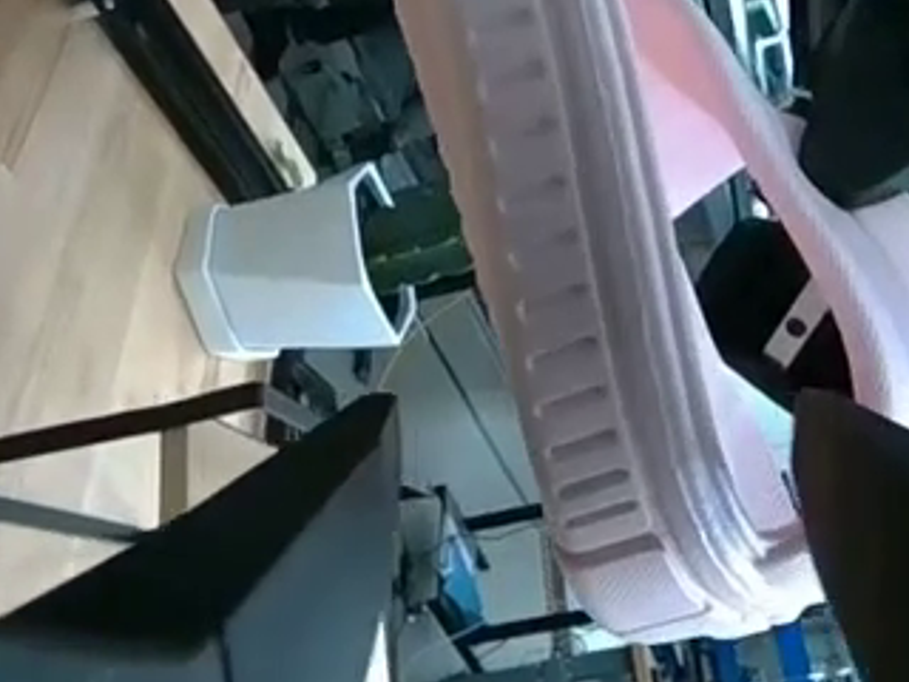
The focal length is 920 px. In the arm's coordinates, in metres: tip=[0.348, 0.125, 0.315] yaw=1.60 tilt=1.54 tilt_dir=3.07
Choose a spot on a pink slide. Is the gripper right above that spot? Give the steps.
Pink slide: pixel (603, 115)
Where the gripper would land: (580, 437)
Offset right in the picture ≈ -0.033 m (measured in the arm's xy plane; from this camera angle, the point appears right of the landing spot)
Offset up in the picture ≈ 0.016 m
Picture right, in the arm's axes = (cos(yaw), sin(yaw)) = (cos(1.60), sin(1.60)) = (-0.029, 1.000)
Picture up, in the arm's axes = (-sin(yaw), cos(yaw)) = (-1.000, -0.029)
Move = offset right * picture right + offset up * picture up = -0.033 * (-0.029, 1.000) + 0.016 * (-1.000, -0.029) = (-0.015, -0.033) m
Target = tip + move = (0.348, 0.125) + (-0.015, -0.033) = (0.333, 0.092) m
Distance to move = sqrt((-0.015)^2 + (-0.033)^2) = 0.036 m
Lined up (within 0.02 m)? 0.036 >= 0.02, so no
